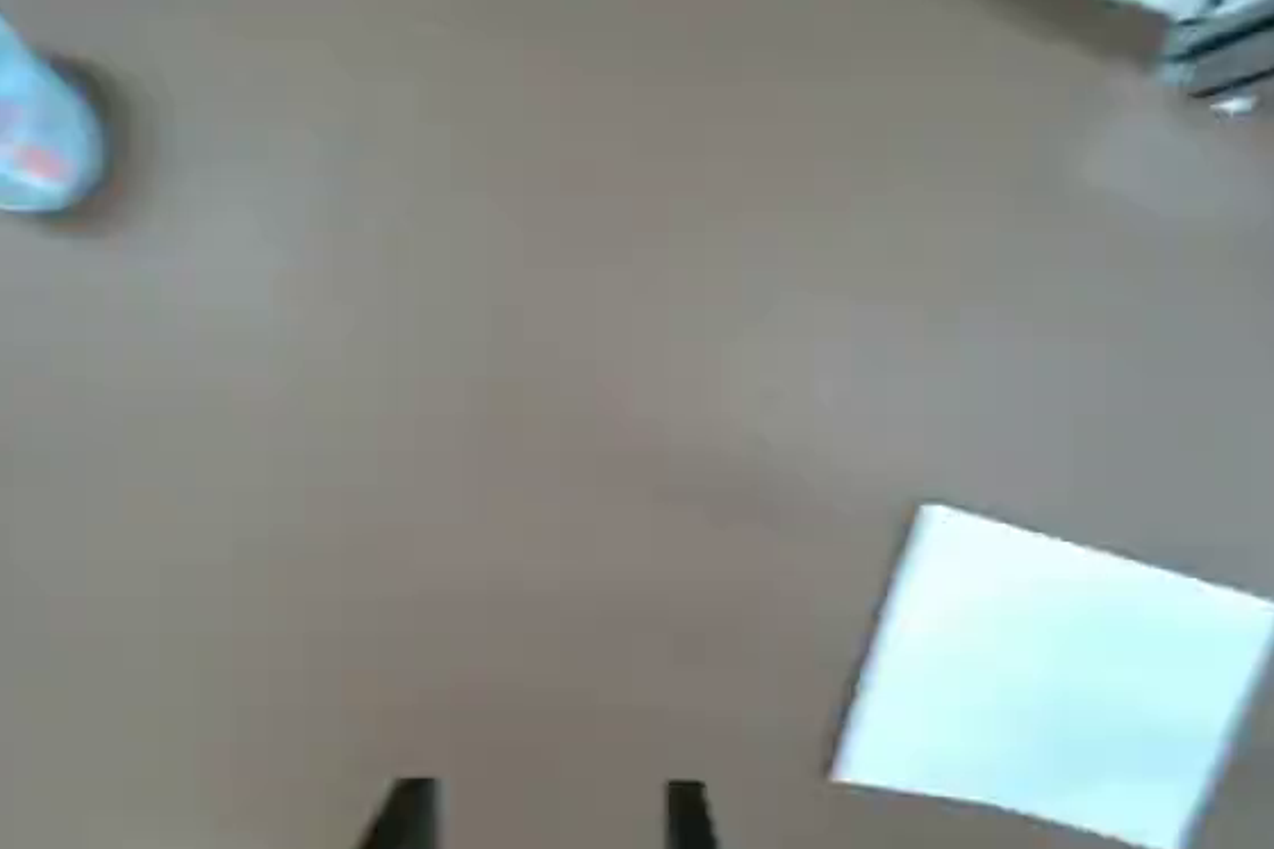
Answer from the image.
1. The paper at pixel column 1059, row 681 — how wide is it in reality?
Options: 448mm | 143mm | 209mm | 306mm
209mm
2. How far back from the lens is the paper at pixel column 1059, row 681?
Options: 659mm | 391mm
659mm
